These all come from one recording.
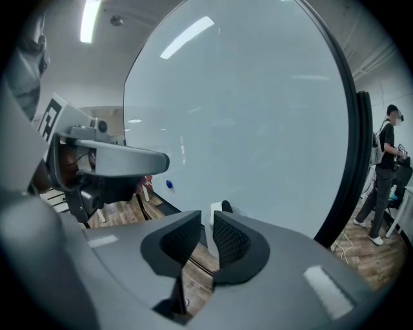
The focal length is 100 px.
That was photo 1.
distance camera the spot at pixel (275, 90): 10.0 centimeters, roughly.
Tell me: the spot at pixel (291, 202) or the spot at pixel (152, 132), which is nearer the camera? The spot at pixel (291, 202), it seems.
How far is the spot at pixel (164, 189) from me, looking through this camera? 36.7 centimeters from the camera.
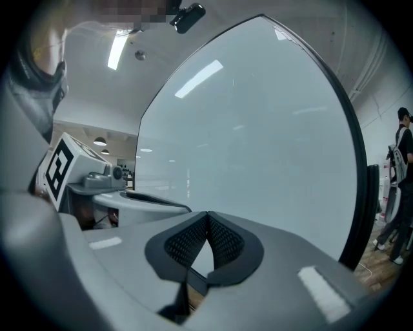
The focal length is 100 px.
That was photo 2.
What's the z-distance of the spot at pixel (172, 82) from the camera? 42.8 centimeters or so.
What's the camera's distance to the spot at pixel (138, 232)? Looks like 5.3 centimeters.
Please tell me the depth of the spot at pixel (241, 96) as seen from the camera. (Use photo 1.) 13.1 centimeters from the camera.
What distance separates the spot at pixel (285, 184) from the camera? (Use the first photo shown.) The spot at pixel (285, 184) sits about 12.0 centimeters away.
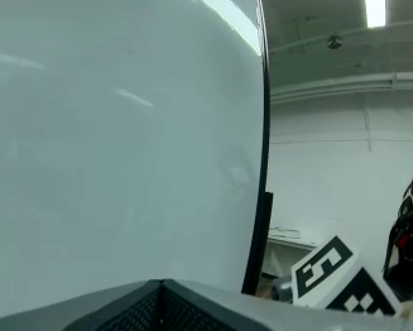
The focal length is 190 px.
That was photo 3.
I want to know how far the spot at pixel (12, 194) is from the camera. About 7.6 centimeters from the camera.
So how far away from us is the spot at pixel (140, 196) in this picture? It's 15.2 centimeters away.
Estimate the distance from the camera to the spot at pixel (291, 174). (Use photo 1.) That's 11.4 centimeters.
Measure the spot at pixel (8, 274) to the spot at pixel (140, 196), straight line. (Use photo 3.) Around 11.7 centimeters, point to point.
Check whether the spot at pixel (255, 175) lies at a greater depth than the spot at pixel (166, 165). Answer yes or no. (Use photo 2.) No
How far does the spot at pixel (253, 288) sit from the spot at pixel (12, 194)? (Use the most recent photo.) Around 37.8 centimeters, point to point.
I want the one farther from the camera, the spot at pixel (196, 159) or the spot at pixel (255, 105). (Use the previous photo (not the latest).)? The more distant is the spot at pixel (196, 159).
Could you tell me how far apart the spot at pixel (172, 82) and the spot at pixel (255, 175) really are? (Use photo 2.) Around 61.2 centimeters, point to point.
